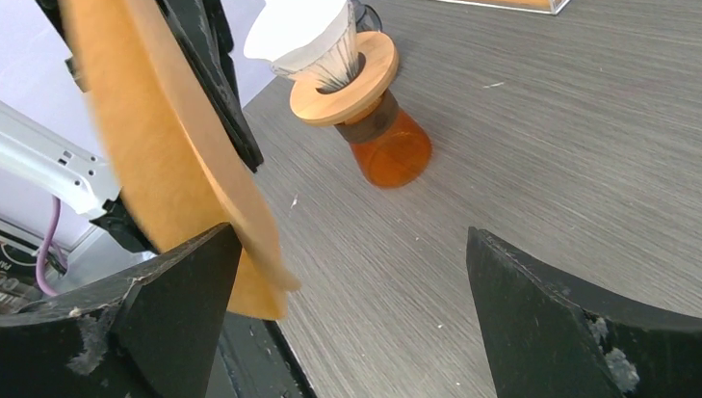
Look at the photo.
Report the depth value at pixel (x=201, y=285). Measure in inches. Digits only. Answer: 4.6
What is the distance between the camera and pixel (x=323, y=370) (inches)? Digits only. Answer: 16.0
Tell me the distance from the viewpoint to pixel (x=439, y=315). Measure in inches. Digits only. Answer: 14.8
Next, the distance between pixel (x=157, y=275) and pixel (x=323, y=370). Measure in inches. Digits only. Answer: 13.6
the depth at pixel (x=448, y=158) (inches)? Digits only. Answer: 18.5
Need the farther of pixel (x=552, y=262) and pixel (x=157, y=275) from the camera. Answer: pixel (x=552, y=262)
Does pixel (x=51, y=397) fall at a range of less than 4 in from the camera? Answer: yes
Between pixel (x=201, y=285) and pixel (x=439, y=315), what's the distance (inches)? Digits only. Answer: 11.7
